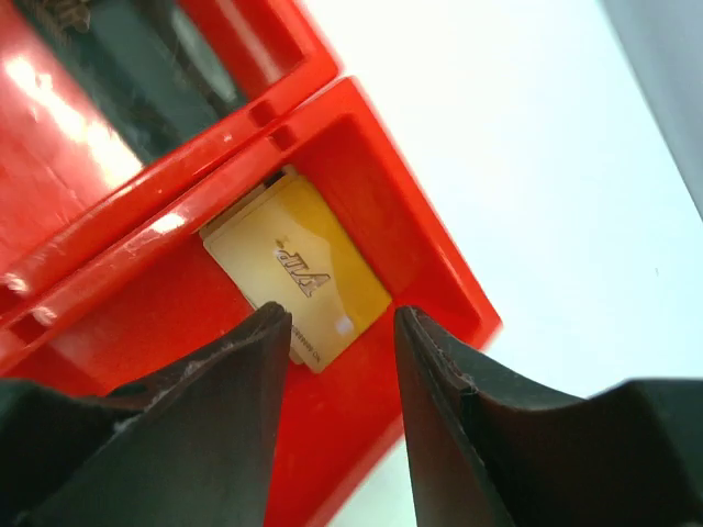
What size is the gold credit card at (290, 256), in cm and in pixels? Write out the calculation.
True size: about 8.7 cm
Edge pixels: (248, 202), (354, 338)
Size in pixels = sqrt((354 - 248)^2 + (338 - 202)^2) = 172 px
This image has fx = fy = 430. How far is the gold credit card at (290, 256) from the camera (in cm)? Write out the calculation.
Depth = focal length * true size / size in pixels = 430 * 8.7 / 172 = 21.7 cm
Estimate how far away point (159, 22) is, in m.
0.185
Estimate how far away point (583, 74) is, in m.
0.303
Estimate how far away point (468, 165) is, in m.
0.266
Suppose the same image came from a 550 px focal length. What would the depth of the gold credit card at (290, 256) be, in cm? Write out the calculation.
Depth = focal length * true size / size in pixels = 550 * 8.7 / 172 = 27.8 cm
